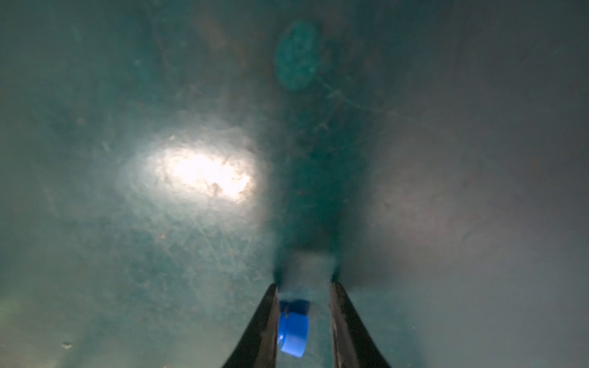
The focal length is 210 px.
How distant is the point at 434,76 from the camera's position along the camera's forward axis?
54 millimetres

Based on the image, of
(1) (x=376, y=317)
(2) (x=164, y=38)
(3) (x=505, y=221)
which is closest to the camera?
(2) (x=164, y=38)

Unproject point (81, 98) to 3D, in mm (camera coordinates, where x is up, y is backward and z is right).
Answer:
(22, -60, -65)

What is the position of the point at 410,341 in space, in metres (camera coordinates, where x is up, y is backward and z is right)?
(-0.084, -0.114, 0.060)

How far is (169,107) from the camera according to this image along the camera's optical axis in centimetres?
6.0

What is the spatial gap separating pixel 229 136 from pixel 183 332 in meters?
0.121

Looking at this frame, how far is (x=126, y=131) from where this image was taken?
0.212 feet

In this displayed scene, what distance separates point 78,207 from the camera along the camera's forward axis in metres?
0.080

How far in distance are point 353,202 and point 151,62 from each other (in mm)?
71

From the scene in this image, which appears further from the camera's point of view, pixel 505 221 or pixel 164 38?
pixel 505 221

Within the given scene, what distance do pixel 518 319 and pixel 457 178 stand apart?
9.2 cm

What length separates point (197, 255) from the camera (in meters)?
0.089

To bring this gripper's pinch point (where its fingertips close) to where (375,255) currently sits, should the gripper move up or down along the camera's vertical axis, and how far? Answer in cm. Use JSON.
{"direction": "up", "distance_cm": 2.2}

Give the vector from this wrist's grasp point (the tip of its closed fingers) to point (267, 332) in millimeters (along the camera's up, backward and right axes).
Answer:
(3, 26, -12)

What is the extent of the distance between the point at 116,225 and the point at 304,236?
7.6 centimetres

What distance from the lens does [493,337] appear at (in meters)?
0.109

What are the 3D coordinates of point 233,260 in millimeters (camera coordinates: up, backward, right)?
(-33, -90, -30)

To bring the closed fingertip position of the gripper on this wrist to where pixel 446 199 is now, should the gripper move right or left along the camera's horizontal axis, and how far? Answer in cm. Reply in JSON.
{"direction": "right", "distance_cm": 4.9}

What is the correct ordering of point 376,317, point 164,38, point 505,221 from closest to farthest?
point 164,38
point 505,221
point 376,317

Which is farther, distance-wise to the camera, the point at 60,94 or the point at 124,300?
the point at 124,300

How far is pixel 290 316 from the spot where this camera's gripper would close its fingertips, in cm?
1.6

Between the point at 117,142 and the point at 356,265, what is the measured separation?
0.097 meters

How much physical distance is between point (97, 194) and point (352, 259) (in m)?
0.101

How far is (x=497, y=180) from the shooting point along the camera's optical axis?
6.7 centimetres

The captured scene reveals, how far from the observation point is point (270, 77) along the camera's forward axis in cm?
5.5

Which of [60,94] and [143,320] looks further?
[143,320]

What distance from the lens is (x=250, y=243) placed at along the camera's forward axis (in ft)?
0.278
